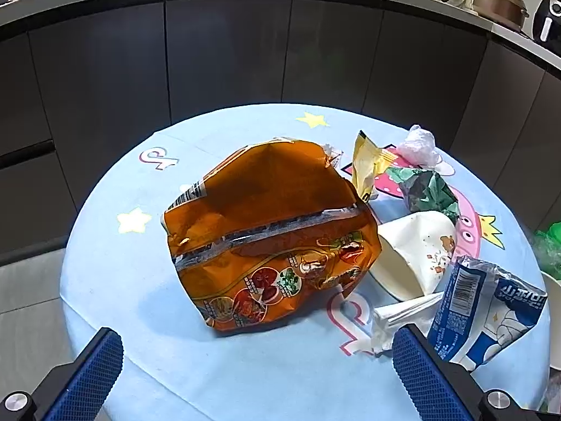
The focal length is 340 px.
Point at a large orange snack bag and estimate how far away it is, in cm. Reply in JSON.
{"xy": [273, 228], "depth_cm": 24.5}
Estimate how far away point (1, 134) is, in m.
0.651
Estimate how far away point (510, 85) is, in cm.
104.8
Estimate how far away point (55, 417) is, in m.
0.064
